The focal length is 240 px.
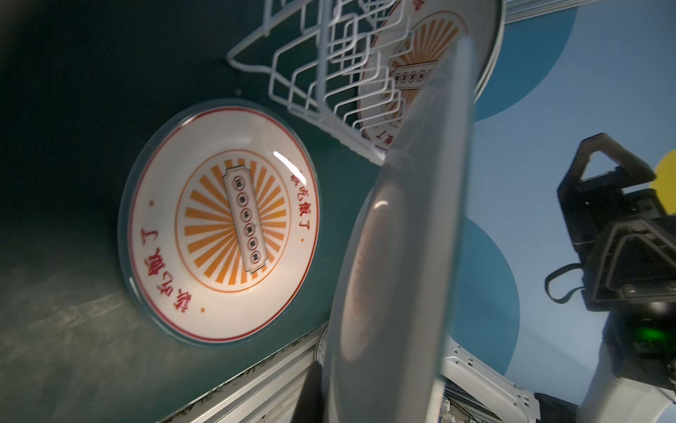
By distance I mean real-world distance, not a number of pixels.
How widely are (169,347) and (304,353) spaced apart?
0.208m

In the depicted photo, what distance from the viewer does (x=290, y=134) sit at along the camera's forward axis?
232 millimetres

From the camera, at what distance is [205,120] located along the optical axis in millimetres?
165

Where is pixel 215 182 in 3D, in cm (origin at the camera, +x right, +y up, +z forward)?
(-9.2, 3.9, 18.5)

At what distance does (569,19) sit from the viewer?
0.583 m

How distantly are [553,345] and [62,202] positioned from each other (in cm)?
93.8

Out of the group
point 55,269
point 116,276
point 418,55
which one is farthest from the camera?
point 418,55

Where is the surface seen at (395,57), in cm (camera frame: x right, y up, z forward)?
(8.9, 23.5, 33.3)

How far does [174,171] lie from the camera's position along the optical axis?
154mm

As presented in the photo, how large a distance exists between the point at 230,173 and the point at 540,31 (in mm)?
868

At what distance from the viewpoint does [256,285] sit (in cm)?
23.3

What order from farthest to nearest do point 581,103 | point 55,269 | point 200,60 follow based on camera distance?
1. point 581,103
2. point 200,60
3. point 55,269

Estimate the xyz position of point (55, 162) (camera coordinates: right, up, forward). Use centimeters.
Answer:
(-14.5, 3.6, 12.3)

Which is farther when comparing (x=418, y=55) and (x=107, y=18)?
(x=418, y=55)

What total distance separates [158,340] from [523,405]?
57.5 cm

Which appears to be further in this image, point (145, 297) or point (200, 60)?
point (200, 60)

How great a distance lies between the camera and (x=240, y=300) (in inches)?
8.60

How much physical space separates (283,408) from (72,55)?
0.374 meters

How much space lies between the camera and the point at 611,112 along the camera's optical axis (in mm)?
553

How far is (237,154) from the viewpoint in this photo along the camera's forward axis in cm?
19.6

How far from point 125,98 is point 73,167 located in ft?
0.154

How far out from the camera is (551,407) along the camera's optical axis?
42.8 cm

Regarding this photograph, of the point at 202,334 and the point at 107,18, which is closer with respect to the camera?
the point at 107,18
